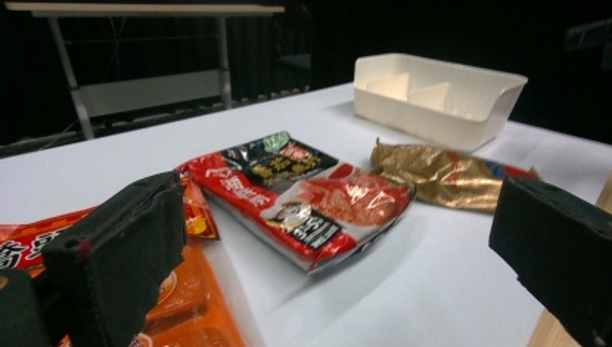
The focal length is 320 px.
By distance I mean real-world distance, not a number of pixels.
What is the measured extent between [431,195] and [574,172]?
236mm

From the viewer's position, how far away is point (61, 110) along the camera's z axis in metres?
1.833

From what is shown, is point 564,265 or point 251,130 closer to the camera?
point 564,265

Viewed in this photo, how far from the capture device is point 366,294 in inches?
8.93

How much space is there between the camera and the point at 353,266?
250mm

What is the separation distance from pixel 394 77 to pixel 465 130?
18.7 cm

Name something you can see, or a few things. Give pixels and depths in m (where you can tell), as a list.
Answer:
- white tray (440,108)
- gold packet (440,174): 0.334 m
- clear orange pack (182,307)

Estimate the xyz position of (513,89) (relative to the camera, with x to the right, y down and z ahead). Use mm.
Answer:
(281, -114, 427)

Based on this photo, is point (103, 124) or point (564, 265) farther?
point (103, 124)

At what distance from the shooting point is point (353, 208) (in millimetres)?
256

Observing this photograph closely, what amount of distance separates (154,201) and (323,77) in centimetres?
162.1

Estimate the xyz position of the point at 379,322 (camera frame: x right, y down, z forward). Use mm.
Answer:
(48, 97, 207)

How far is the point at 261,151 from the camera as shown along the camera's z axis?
0.372 metres

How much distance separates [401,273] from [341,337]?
0.247 feet

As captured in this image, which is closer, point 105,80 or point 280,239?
point 280,239

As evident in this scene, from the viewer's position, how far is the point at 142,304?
7.0 centimetres

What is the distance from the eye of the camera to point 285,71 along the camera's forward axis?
2.723 m

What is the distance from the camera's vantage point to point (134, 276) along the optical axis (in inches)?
2.62
